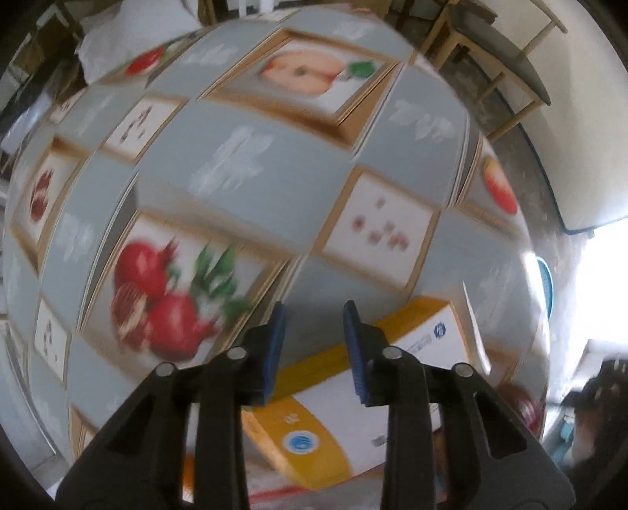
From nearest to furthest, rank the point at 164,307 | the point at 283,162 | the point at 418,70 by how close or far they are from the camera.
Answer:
the point at 164,307, the point at 283,162, the point at 418,70

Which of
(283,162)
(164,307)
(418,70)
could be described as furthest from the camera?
(418,70)

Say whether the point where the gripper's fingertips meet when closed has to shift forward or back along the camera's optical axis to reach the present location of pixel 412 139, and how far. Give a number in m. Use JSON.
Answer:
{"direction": "forward", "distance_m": 0.026}

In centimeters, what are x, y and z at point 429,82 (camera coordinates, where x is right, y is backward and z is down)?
(10.9, -17.2, -16.1)

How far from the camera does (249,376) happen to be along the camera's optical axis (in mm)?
68

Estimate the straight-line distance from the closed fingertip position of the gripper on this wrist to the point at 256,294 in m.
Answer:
0.034

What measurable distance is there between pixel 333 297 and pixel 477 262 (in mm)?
110

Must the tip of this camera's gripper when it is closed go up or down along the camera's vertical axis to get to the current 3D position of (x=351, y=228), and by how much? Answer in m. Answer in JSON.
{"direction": "up", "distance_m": 0.047}

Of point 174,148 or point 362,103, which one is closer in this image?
point 174,148

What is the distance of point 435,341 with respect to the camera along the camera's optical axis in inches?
4.08

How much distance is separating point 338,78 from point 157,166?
155mm

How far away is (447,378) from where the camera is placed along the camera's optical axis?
0.063 meters

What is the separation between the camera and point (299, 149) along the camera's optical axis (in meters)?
0.147

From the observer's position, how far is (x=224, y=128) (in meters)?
0.144

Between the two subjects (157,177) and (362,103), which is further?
(362,103)

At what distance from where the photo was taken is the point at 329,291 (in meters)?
0.134

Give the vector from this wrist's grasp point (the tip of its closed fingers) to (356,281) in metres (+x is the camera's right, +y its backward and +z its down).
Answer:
(0.023, -0.006, -0.016)

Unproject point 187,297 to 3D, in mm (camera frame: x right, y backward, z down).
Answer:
(-74, -124, 28)

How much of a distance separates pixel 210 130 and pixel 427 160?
158 millimetres

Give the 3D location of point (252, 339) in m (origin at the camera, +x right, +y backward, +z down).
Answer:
(-0.024, -0.086, 0.035)

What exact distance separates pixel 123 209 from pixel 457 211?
237 millimetres

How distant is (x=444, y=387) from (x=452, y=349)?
0.171 ft

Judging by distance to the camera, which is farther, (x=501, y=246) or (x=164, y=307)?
(x=501, y=246)

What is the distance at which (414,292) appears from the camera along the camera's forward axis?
139mm

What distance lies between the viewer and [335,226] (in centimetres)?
14.1

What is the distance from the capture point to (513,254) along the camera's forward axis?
0.150 metres

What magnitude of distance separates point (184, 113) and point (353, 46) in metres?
0.170
